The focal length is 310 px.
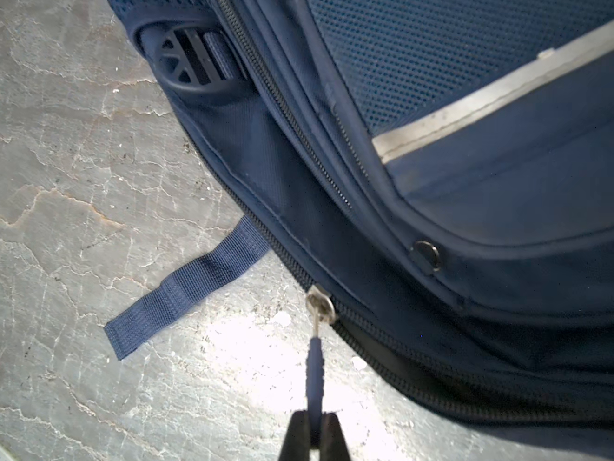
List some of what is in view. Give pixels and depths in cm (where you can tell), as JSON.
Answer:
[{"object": "metal slider", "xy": [320, 307]}, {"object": "loose strap", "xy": [181, 287], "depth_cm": 20.7}]

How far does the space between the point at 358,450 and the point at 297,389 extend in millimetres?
46

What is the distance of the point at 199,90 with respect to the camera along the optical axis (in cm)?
14.6

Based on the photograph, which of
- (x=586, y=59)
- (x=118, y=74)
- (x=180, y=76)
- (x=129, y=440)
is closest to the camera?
(x=586, y=59)

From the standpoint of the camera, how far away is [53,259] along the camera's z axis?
0.24 meters

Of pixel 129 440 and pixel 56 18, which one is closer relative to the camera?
pixel 129 440

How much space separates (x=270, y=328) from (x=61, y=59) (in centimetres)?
24.6

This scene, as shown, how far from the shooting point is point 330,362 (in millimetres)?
180

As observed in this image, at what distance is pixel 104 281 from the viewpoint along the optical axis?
0.22m

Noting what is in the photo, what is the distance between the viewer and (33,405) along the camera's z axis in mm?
234

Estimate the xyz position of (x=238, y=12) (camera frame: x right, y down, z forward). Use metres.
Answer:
(-0.027, -0.082, 0.131)

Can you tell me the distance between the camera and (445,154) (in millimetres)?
108

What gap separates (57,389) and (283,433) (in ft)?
0.57

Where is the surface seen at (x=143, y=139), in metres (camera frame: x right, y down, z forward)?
(-0.113, -0.058, 0.223)

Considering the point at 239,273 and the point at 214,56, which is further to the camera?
the point at 239,273

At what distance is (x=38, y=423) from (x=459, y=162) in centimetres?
32.2

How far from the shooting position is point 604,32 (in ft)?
0.30

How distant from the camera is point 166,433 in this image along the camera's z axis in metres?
0.20
